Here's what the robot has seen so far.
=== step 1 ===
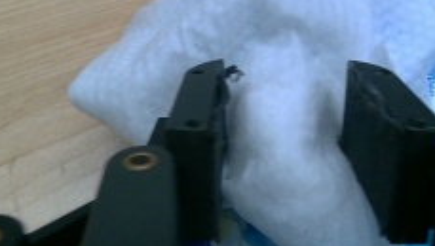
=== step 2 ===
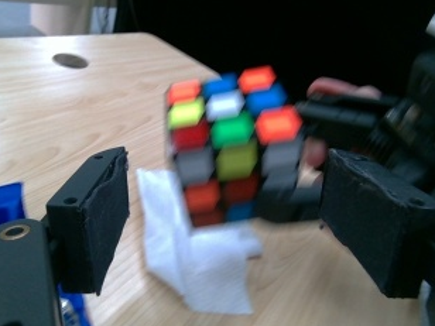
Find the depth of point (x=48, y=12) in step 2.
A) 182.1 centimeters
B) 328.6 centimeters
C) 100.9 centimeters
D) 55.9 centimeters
A) 182.1 centimeters
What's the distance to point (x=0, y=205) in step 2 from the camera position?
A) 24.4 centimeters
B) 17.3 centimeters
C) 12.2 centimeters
B) 17.3 centimeters
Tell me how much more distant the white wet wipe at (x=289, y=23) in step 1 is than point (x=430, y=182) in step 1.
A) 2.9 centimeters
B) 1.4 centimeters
A) 2.9 centimeters
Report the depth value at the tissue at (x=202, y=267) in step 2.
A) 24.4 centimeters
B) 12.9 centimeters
A) 24.4 centimeters
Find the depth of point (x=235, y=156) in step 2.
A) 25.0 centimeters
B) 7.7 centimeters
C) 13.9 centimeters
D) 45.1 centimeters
C) 13.9 centimeters
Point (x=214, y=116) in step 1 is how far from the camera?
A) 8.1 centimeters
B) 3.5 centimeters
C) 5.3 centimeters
A) 8.1 centimeters
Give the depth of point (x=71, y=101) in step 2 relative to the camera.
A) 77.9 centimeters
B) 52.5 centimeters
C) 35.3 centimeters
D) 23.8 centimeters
C) 35.3 centimeters
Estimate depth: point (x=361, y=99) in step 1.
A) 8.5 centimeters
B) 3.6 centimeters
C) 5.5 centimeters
A) 8.5 centimeters
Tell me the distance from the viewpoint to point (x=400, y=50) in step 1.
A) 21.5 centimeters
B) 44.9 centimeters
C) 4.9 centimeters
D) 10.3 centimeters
D) 10.3 centimeters
